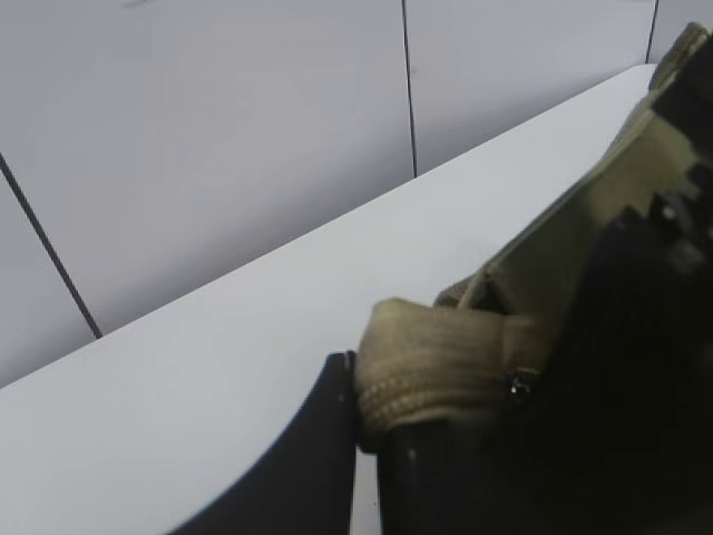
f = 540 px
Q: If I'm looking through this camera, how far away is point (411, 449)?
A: 0.080 metres
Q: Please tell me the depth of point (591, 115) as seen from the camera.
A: 0.721 metres
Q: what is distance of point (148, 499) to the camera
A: 0.361 metres
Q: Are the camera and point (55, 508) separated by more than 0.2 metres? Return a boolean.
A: True
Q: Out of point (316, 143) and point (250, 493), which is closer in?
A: Point (250, 493)
